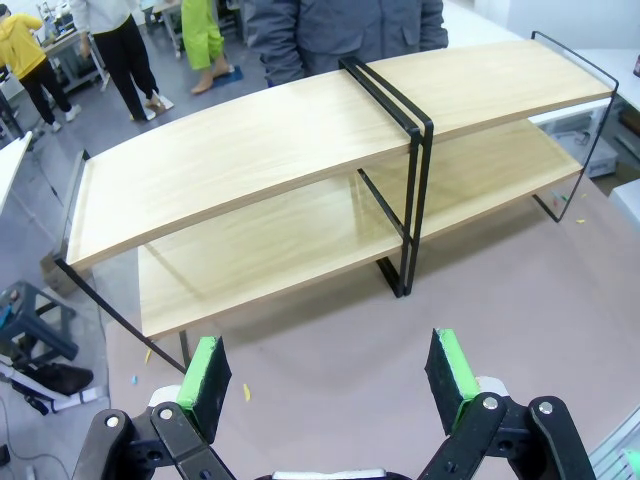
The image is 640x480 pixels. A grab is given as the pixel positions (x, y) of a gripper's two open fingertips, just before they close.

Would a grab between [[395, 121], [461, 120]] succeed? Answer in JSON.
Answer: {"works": false, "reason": "finger_hits_object"}

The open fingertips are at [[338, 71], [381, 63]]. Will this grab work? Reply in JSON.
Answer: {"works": false, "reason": "off_balance"}

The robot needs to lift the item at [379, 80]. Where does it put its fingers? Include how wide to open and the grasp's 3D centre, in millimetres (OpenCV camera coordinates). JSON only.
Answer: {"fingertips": [[361, 114], [411, 91]], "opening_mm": 81, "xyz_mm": [80, -170, 405]}

